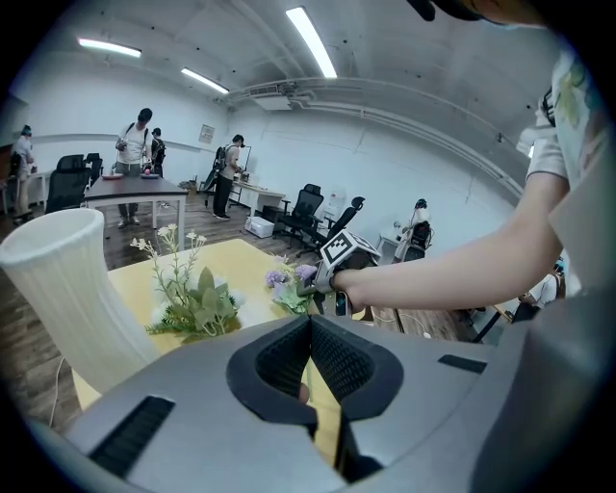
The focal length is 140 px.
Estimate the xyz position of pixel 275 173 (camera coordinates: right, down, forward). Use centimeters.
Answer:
(-89.6, -200.6, 383.9)

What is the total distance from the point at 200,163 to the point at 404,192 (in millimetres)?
6434

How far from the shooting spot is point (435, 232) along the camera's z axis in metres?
2.66

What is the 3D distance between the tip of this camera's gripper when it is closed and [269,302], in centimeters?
31.1

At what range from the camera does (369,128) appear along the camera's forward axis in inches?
108.91

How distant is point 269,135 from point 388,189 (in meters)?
3.69

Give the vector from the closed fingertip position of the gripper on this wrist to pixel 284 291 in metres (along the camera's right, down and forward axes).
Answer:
(-0.066, 0.064, 0.247)

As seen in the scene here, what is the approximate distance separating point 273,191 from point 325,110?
95.95 inches

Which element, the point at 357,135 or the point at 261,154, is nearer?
the point at 357,135

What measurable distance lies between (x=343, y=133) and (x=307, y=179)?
146.8 cm

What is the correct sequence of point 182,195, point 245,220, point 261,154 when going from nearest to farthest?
1. point 182,195
2. point 245,220
3. point 261,154

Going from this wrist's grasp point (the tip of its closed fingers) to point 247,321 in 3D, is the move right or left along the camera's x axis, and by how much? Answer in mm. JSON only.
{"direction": "left", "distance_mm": 148}

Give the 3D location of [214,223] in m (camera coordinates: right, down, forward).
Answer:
(-1.838, -0.412, 2.581)

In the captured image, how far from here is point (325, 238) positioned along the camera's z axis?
7.871ft

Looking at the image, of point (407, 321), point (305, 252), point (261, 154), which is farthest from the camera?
point (261, 154)

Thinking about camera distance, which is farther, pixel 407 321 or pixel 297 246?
pixel 297 246

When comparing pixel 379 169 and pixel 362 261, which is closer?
pixel 362 261

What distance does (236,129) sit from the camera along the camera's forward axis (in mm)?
4112

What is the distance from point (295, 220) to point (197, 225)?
185.0 centimetres

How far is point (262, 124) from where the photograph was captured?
12.222ft

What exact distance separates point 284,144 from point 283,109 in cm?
107.7

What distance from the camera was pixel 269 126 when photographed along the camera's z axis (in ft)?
12.01

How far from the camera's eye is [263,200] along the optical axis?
3.56 metres

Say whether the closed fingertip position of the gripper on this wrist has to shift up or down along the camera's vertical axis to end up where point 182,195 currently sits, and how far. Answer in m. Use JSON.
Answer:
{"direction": "up", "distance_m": 0.471}

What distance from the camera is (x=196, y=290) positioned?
194mm

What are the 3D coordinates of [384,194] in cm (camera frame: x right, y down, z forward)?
(171.9, -113.5, 295.1)

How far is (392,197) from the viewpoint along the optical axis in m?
2.90
